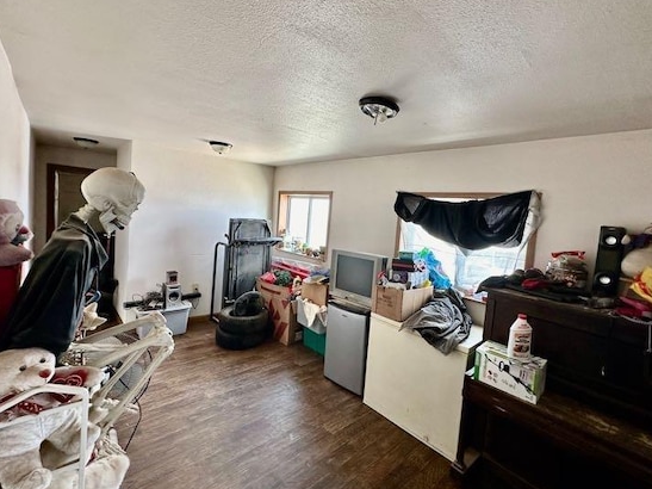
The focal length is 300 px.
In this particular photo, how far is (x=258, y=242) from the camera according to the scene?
4.32 meters

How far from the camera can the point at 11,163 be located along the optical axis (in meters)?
1.97

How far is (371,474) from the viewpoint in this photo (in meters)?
2.06

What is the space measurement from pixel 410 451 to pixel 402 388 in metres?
0.42

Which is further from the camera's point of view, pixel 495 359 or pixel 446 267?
pixel 446 267

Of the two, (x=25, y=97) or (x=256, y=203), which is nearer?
(x=25, y=97)

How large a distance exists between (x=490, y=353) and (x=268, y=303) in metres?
2.88

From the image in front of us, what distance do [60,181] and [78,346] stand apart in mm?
4800

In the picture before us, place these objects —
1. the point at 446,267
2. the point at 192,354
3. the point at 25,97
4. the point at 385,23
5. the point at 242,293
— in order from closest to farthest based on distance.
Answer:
the point at 385,23, the point at 25,97, the point at 446,267, the point at 192,354, the point at 242,293

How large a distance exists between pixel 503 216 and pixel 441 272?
2.58 ft

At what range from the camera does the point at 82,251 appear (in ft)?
3.60

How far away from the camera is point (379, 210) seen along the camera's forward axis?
3452mm

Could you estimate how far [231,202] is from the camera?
455cm

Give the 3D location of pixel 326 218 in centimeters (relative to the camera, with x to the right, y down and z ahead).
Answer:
(2, -37, 424)

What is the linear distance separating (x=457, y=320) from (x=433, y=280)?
504mm

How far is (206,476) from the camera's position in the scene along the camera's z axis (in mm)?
1987

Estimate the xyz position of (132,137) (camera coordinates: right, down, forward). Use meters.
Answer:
(-2.11, -1.18, 3.40)

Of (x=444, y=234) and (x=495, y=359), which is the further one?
(x=444, y=234)

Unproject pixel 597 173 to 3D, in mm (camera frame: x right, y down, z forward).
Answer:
(1875, -492, 1995)

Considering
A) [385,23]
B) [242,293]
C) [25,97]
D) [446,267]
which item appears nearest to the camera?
[385,23]

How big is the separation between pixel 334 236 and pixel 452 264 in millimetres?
1561

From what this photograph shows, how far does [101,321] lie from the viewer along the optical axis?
187cm

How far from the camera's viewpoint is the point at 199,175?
4.18 meters
